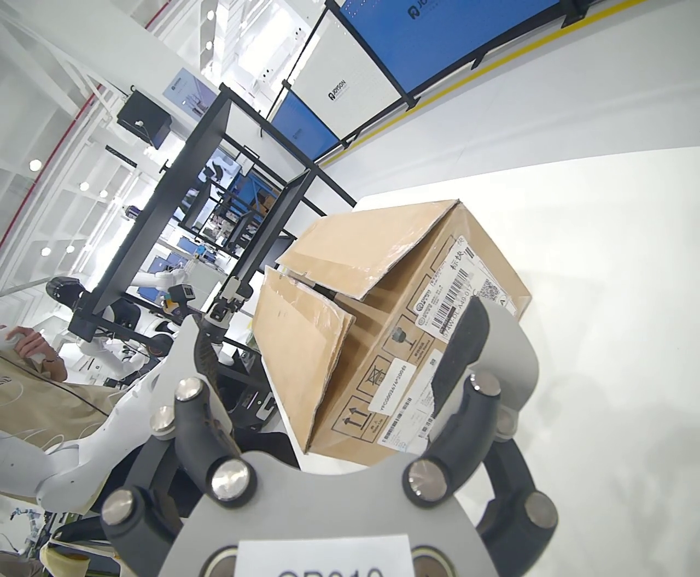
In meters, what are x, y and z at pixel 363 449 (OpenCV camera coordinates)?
(0.018, 0.142, 0.226)

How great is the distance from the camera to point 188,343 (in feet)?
0.324

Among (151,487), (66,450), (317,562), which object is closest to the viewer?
(317,562)

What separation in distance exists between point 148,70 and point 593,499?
4516 mm

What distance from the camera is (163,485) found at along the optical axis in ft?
0.232

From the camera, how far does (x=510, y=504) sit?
64 mm

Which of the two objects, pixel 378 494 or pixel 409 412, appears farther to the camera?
pixel 409 412

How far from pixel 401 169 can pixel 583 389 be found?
2.187 metres

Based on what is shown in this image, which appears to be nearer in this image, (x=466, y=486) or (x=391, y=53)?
(x=466, y=486)

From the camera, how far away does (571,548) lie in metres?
0.173

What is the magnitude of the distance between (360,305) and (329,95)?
3.684 m

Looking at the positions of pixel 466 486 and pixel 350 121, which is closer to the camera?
pixel 466 486

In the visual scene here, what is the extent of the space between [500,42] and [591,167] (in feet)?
7.702

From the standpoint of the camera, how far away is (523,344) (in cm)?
8.0

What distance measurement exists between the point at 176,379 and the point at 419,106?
308.2cm

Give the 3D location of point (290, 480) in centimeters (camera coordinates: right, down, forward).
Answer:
(-1.1, 4.2, 5.6)

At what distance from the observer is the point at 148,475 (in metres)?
0.068

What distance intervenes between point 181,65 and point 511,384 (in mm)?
4429

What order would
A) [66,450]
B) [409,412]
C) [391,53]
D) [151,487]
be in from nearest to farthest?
[151,487] → [409,412] → [66,450] → [391,53]

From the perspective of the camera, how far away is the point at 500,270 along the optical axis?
0.260 metres

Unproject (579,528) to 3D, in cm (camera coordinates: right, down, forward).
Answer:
(17.8, 18.2, 17.6)

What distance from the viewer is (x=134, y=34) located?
2.709 metres

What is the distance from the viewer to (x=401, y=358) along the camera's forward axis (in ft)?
0.741
